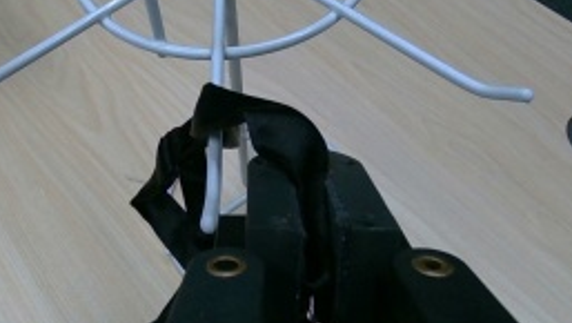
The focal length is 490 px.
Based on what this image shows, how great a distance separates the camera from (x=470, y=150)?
35.5 centimetres

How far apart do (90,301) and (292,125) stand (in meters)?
0.250

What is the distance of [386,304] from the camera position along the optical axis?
0.262ft

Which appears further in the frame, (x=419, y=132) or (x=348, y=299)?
(x=419, y=132)

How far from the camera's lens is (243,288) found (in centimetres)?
6.8

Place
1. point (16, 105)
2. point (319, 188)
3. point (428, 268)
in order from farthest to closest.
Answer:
1. point (16, 105)
2. point (319, 188)
3. point (428, 268)

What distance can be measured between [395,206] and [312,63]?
0.134 m

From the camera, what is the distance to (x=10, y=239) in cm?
31.5

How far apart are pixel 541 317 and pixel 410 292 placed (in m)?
0.280

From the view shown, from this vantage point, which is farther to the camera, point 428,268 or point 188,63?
point 188,63

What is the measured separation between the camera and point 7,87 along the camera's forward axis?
0.379 meters

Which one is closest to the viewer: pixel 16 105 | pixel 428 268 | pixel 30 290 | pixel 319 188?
pixel 428 268

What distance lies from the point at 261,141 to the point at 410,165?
10.29 inches

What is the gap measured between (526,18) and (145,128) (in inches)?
12.90

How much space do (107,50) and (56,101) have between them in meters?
0.061

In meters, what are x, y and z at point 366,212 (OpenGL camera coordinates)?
(0.014, -0.009, -0.084)

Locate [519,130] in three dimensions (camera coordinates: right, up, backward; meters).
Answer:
(0.170, 0.023, -0.363)

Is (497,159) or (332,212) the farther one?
(497,159)

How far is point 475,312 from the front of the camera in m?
0.064

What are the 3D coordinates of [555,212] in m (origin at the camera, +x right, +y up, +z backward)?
(0.179, -0.034, -0.333)

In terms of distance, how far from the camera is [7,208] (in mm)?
326

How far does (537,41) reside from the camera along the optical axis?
0.406 metres

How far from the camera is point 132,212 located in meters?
0.326
